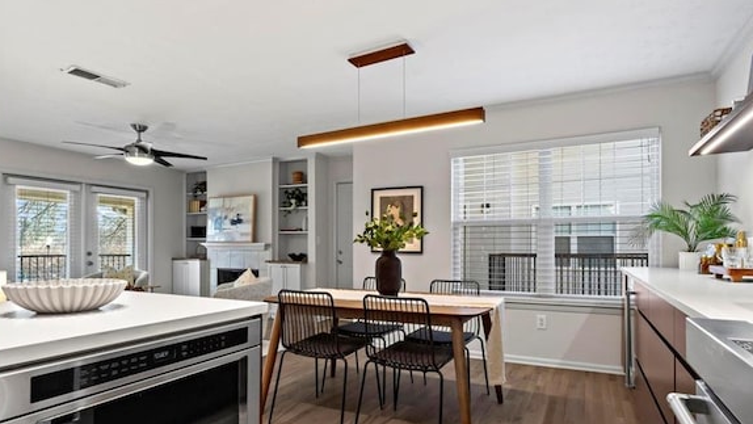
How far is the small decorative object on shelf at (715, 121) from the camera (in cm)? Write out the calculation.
Edge pixels: (699, 135), (732, 108)
Physical size ≈ 25.1 cm
Size in pixels = √((732 − 699)² + (135 − 108)²) = 43 px
Focal length ≈ 410 px
Depth = focal length × physical size ÷ size in pixels = 410 × 25.1 ÷ 43 = 239.3 cm
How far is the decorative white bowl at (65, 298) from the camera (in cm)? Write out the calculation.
Edge pixels: (3, 292), (126, 287)
Physical size ≈ 35.5 cm
Size in pixels = √((126 − 3)² + (292 − 287)²) = 123 px
Depth = focal length × physical size ÷ size in pixels = 410 × 35.5 ÷ 123 = 118.3 cm
